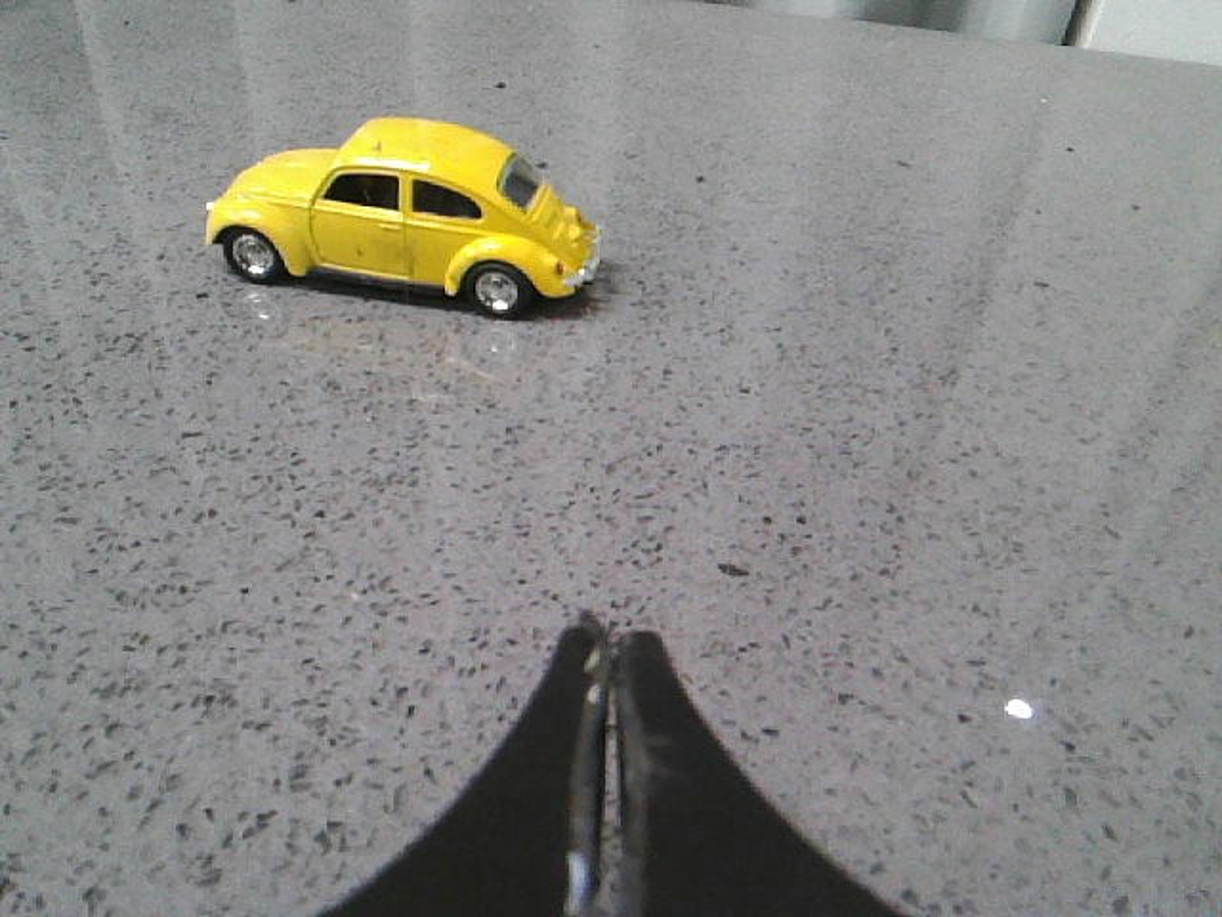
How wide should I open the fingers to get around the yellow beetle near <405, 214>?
Around 5 cm, I'd say.
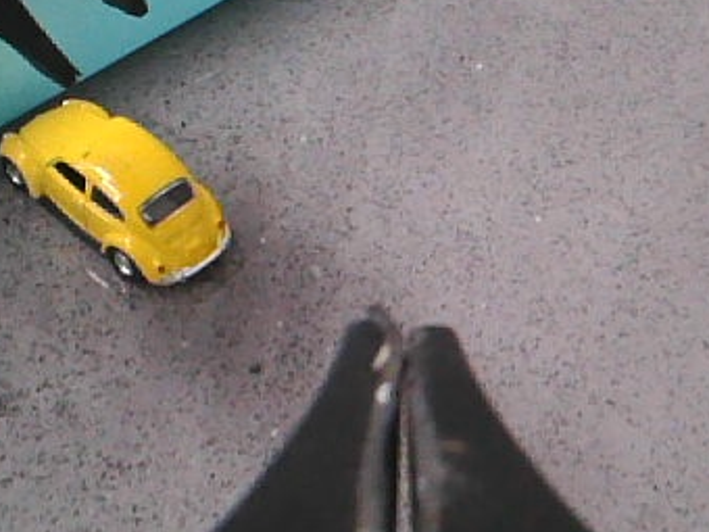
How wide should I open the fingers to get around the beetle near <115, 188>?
Around 5 cm, I'd say.
